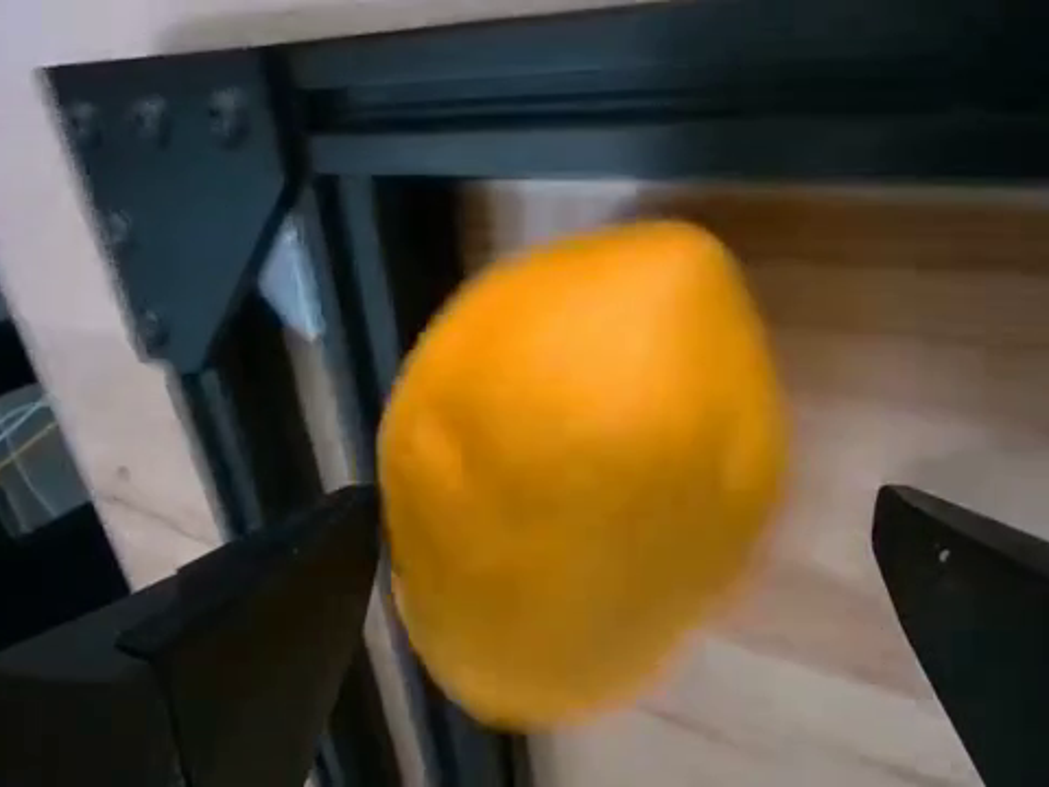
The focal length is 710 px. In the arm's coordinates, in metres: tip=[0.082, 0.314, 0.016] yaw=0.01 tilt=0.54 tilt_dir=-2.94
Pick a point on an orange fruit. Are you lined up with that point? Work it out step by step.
Orange fruit: at (578, 473)
Going straight down, the gripper lands at: (635, 522)
Offset right in the picture ≈ 0.002 m
Offset up in the picture ≈ 0.021 m
Picture right, in the arm's axes = (cos(yaw), sin(yaw)) = (cos(0.01), sin(0.01)) = (1.000, 0.010)
Picture up, in the arm's axes = (-sin(yaw), cos(yaw)) = (-0.010, 1.000)
Move = offset right * picture right + offset up * picture up = 0.002 * (1.000, 0.010) + 0.021 * (-0.010, 1.000) = (0.002, 0.021) m
Target = tip + move = (0.082, 0.314) + (0.002, 0.021) = (0.084, 0.335) m
Length of the move = sqrt(0.002^2 + 0.021^2) = 0.021 m
Lined up (within 0.02 m)? 0.021 >= 0.02, so no
